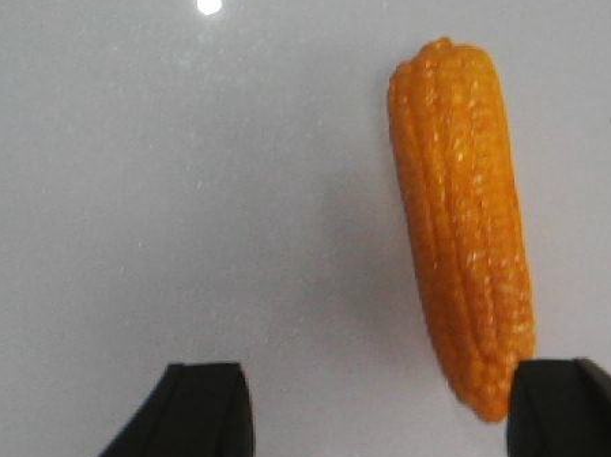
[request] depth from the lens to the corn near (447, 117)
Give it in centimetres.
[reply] 23.9 cm
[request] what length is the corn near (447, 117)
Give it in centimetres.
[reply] 14.2 cm
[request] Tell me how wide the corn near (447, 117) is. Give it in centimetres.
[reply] 4.0 cm
